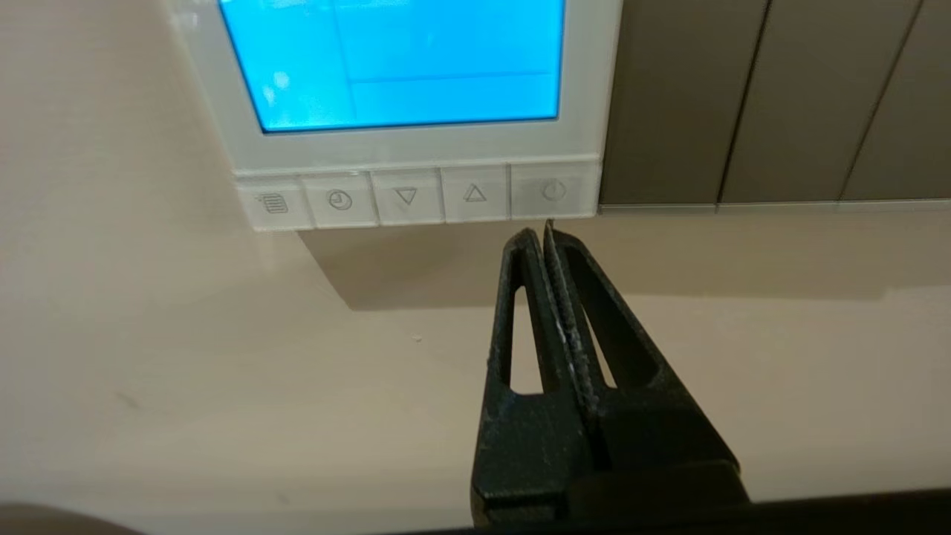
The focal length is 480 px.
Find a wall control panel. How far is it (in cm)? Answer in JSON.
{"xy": [587, 89], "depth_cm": 9.6}
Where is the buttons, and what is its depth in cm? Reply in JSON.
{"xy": [417, 197], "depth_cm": 11.1}
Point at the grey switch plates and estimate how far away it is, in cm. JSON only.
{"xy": [744, 97], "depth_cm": 9.8}
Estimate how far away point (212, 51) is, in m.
0.092
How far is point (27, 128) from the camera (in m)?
0.117
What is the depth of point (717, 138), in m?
0.103
